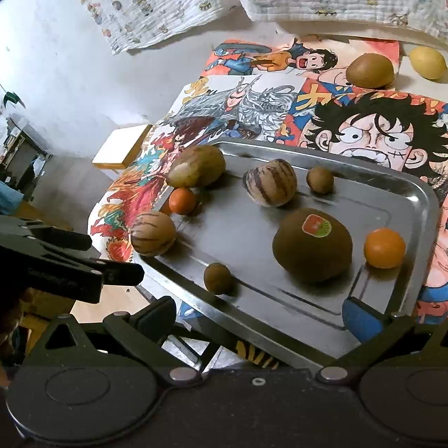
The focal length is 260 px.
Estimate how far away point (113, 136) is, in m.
1.08
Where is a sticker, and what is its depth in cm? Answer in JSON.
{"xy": [317, 226], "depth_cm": 18.8}
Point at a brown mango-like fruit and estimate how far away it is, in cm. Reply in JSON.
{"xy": [197, 165], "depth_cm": 28.0}
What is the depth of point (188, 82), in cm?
66.4
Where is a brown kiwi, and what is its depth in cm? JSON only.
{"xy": [370, 71], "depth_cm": 27.6}
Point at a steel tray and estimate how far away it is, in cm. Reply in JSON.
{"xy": [425, 196], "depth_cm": 20.6}
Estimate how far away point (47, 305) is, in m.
1.03
